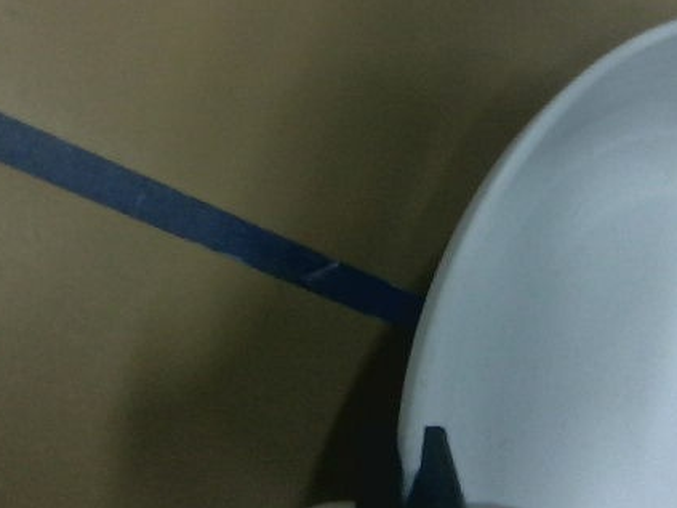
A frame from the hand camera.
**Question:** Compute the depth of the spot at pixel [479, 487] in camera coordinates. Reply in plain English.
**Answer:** Along the camera's viewing axis, the spot at pixel [479, 487] is 13.3 cm out.

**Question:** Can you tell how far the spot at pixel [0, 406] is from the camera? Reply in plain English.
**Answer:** The range from the camera to the spot at pixel [0, 406] is 18.3 cm.

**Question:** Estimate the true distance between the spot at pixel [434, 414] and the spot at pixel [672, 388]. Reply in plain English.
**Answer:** The 3D distance between the spot at pixel [434, 414] and the spot at pixel [672, 388] comes to 8.3 cm.

